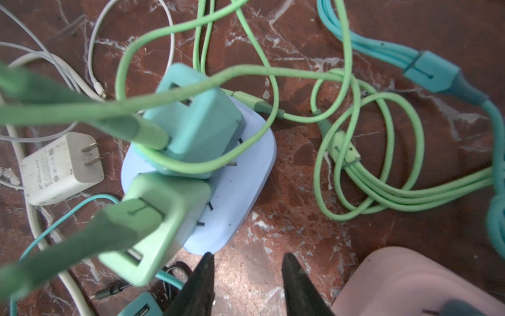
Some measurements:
Suppose a laser rangefinder on the camera measures both. Which reflection returns later, the plug at (62, 169) or the teal charger at (202, 122)? the plug
A horizontal scan of the image sees the teal charger at (202, 122) before the plug at (62, 169). At which edge, left or right, does the scan finish? left
In a depth visualization where nearer surfaces are drawn brighter, which would appear brighter, the teal charger at (202, 122) or the plug at (62, 169)? the teal charger
In a per-half count of items, which half's total, right or left, does the plug at (62, 169) not add to? right
